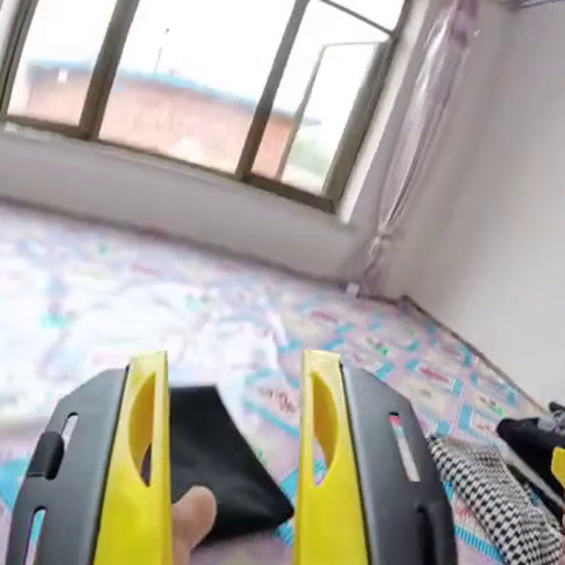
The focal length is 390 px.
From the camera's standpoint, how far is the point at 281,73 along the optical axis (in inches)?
75.34

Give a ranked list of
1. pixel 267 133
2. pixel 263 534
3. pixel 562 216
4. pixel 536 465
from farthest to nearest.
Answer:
pixel 267 133 → pixel 562 216 → pixel 536 465 → pixel 263 534

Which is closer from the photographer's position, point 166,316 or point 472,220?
point 166,316

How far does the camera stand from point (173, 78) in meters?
1.771

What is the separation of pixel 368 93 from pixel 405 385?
1.701 meters

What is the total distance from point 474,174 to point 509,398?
48.63 inches

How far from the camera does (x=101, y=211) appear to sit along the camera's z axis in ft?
5.426

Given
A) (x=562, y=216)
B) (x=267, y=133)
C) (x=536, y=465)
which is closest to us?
(x=536, y=465)

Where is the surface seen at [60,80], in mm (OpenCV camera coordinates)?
(-1045, -1061, 1610)

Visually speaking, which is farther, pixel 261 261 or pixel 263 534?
pixel 261 261

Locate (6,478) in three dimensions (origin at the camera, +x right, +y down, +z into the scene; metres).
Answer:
(-0.306, 0.204, 0.315)

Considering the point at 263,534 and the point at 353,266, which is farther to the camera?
the point at 353,266

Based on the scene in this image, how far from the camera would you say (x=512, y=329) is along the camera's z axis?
1595mm

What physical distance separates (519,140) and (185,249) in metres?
1.735

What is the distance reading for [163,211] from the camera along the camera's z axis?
1742mm

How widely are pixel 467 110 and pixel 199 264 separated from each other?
1.682 metres

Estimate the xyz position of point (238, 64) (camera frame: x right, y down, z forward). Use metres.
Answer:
(-0.196, -1.125, 1.843)

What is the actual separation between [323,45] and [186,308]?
1.744 metres

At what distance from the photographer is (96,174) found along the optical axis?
159.3 centimetres

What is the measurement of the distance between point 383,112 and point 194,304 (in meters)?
1.589

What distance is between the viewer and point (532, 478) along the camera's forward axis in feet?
2.402

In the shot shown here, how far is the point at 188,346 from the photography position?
0.823 metres

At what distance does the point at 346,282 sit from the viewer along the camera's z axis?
2.118 m
